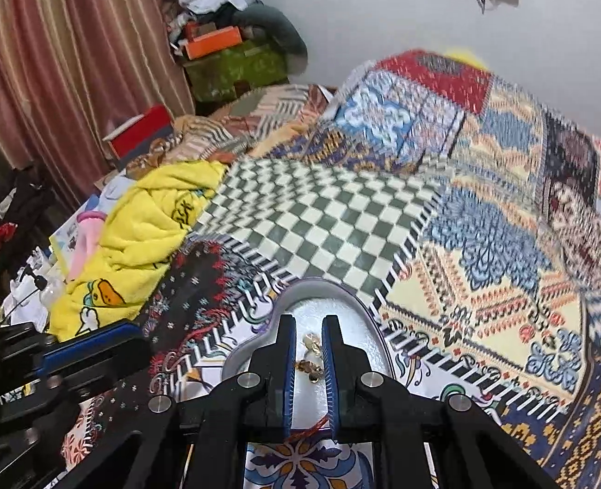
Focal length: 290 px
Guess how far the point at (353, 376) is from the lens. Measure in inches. about 3.2 inches
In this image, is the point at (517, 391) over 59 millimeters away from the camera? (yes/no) yes
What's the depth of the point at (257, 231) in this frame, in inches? about 9.6 inches
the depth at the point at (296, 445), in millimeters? about 142 millimeters
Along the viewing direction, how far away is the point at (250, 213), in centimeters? about 27.5 centimeters
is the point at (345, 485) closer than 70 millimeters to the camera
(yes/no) no
